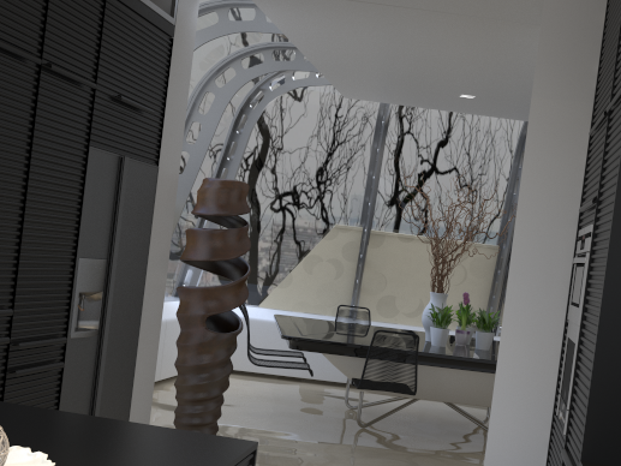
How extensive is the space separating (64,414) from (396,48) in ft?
16.3

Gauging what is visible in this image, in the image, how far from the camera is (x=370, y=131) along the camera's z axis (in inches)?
451

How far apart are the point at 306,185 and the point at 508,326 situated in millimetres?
6872

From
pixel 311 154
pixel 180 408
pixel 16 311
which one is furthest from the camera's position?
pixel 311 154

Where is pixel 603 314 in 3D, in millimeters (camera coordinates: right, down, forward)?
(939, 261, 3428)

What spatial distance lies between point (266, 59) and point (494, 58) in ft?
9.45

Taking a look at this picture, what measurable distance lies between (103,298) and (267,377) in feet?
19.9

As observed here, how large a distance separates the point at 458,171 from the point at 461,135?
400mm

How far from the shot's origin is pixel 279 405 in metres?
9.59

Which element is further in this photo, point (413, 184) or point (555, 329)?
point (413, 184)

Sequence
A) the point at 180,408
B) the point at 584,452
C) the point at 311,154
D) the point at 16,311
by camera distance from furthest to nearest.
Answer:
the point at 311,154 > the point at 180,408 > the point at 16,311 > the point at 584,452

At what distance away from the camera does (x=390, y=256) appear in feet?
38.6

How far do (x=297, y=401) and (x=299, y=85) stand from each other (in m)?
3.13

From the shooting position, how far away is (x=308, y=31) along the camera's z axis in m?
7.33

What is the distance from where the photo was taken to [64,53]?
483 centimetres

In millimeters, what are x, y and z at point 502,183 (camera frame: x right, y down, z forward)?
(2085, -537, 11655)

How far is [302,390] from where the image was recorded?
35.4 ft

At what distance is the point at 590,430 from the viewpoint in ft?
11.2

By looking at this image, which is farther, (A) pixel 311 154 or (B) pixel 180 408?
(A) pixel 311 154

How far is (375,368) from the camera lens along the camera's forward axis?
27.8 feet

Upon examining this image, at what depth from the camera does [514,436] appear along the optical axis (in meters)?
4.84

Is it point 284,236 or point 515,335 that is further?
point 284,236

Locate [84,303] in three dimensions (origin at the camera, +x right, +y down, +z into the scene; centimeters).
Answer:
(-118, 37, 552)
